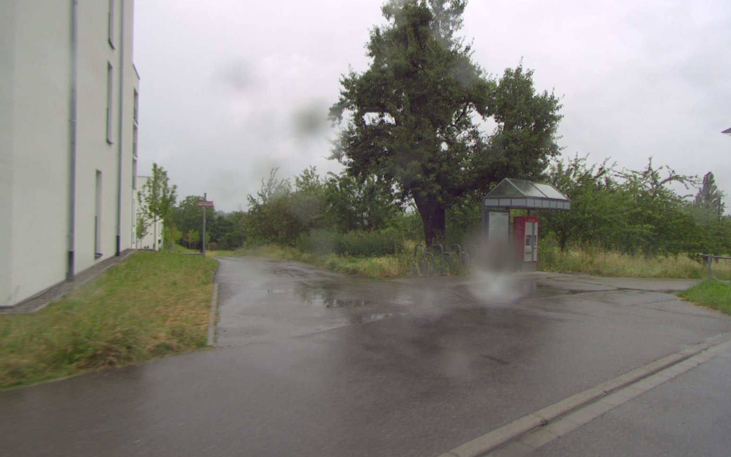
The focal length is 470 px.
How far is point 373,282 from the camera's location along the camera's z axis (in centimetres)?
1143

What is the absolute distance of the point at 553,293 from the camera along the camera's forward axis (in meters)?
10.4

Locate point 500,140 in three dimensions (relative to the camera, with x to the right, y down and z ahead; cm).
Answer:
(449, -282, 1568)

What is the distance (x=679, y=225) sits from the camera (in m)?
30.2

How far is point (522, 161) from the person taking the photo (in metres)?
16.1

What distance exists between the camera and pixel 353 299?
876 cm

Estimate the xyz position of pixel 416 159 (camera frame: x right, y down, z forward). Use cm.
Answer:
(159, -208, 1475)

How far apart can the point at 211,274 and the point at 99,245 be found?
473 centimetres

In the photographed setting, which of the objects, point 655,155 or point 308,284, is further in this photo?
point 655,155

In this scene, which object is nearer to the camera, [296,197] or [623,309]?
[623,309]

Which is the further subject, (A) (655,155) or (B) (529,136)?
(A) (655,155)

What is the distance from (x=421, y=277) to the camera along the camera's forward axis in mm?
12974

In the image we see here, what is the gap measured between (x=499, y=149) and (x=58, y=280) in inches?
504

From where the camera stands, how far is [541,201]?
48.9 feet

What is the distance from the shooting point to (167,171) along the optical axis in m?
23.0

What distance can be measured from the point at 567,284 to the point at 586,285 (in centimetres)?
51

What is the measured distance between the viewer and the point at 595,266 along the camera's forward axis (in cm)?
1742

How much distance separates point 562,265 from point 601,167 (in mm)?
10711

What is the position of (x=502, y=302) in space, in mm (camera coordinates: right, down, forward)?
(2518, 1304, 8656)

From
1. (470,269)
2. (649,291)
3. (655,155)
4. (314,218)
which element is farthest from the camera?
(314,218)

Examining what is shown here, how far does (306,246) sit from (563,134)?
11041 mm

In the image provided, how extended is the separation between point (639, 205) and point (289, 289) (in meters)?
25.2

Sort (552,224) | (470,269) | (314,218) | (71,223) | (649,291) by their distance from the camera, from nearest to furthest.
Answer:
(71,223)
(649,291)
(470,269)
(552,224)
(314,218)
